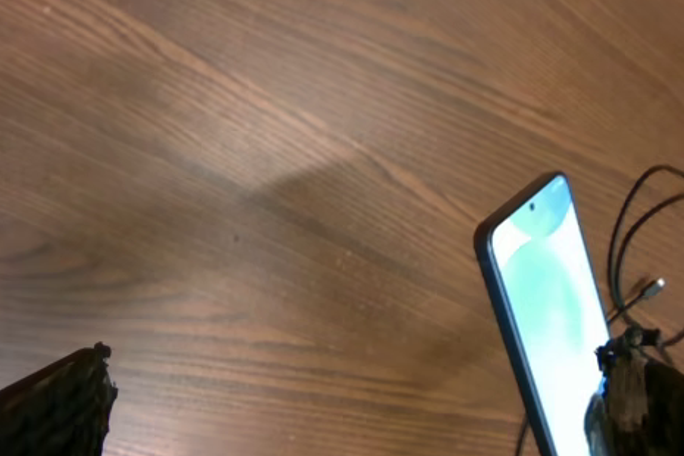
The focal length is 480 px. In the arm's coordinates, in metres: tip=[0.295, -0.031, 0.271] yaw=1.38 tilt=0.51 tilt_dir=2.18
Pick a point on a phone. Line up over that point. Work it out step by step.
Phone: at (552, 309)
Spot straight below the gripper: (204, 218)
Gap right in the image ~ 0.121 m
Gap up in the image ~ -0.017 m
Image right, in the arm's axes = (cos(yaw), sin(yaw)) = (cos(1.38), sin(1.38)) = (0.190, 0.982)
Image up, in the arm's axes = (-sin(yaw), cos(yaw)) = (-0.982, 0.190)
Move = gap right * image right + gap up * image up = 0.121 * (0.190, 0.982) + (-0.017) * (-0.982, 0.190) = (0.040, 0.116) m
New position = tip + move = (0.295, -0.031) + (0.040, 0.116) = (0.335, 0.085) m
Distance to move = sqrt(0.040**2 + 0.116**2) = 0.123 m
Lined up before moving (within 0.02 m)? 0.123 >= 0.02, so no
